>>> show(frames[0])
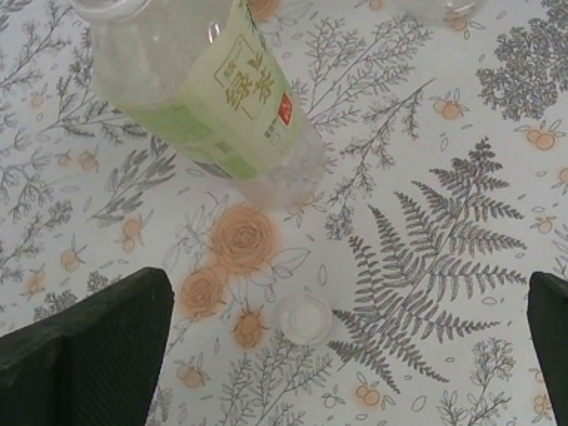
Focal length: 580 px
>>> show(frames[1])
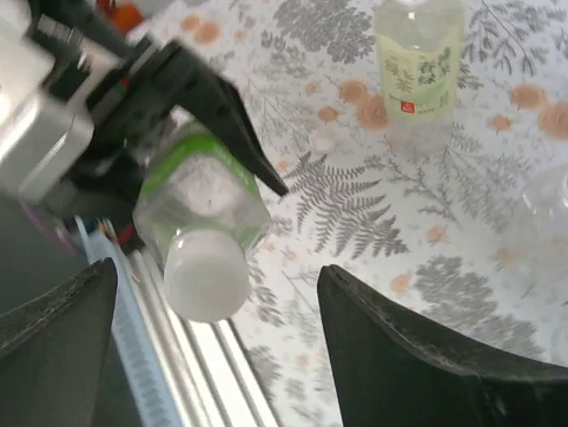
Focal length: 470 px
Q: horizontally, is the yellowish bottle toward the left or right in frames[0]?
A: left
